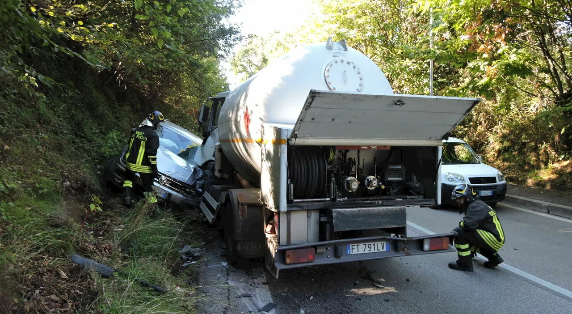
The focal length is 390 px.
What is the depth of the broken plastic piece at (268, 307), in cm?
377.5
